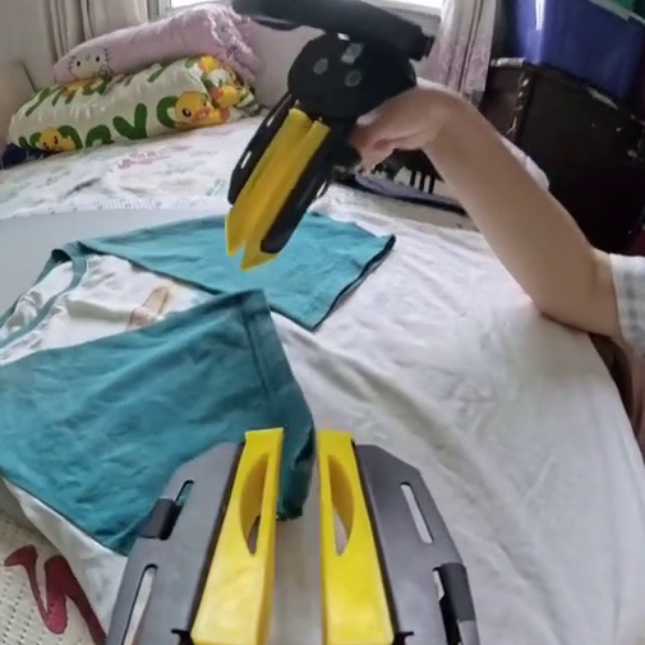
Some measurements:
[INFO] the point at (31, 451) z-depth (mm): 229
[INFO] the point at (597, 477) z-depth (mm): 254
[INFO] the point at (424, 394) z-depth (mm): 314
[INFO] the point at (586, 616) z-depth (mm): 159
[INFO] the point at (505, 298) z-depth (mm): 458
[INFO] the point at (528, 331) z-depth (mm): 407
